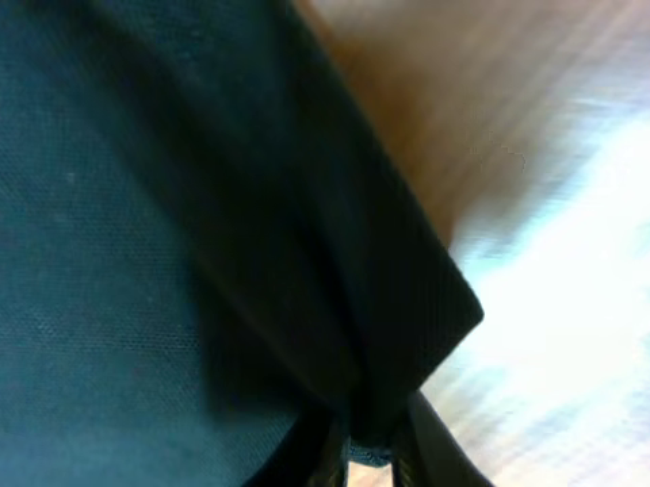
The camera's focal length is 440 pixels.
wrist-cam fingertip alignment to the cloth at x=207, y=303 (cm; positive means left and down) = [3, -3]
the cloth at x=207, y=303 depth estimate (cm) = 8
